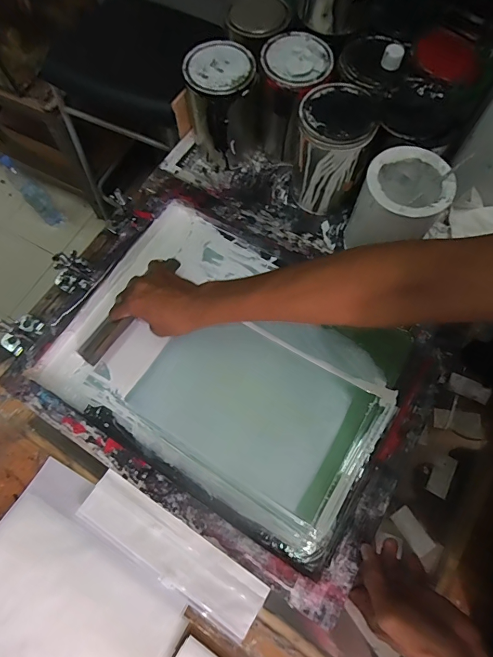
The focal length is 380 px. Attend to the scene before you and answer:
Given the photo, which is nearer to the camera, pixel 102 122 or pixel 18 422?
pixel 18 422

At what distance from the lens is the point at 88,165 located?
1180 mm

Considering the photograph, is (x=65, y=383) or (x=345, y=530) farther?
(x=65, y=383)

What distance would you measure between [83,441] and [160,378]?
123mm

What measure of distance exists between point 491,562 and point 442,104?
598 mm

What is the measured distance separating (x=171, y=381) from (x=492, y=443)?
437 mm

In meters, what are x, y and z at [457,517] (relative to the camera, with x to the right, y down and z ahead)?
(0.271, 0.243, 0.488)

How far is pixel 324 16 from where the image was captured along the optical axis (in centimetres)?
54.4

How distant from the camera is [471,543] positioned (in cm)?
47.8

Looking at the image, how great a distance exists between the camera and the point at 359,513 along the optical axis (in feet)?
1.403

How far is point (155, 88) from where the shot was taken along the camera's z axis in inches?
41.26

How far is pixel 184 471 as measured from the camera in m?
0.489

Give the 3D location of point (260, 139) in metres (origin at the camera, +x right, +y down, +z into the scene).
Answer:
(0.024, -0.327, 0.657)

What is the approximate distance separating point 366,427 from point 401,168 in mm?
366

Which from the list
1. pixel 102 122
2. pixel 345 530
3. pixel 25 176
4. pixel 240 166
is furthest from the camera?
pixel 25 176

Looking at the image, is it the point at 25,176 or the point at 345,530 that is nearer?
the point at 345,530

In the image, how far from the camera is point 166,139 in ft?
2.995

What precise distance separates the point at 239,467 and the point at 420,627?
0.776 ft

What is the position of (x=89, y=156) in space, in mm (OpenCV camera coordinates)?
(-479, -525, 1161)

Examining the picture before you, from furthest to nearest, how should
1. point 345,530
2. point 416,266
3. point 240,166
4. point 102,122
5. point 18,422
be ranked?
point 102,122 → point 240,166 → point 18,422 → point 345,530 → point 416,266

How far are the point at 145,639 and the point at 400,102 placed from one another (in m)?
0.742

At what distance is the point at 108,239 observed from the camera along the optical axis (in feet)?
2.039

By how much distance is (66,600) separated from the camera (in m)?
0.447
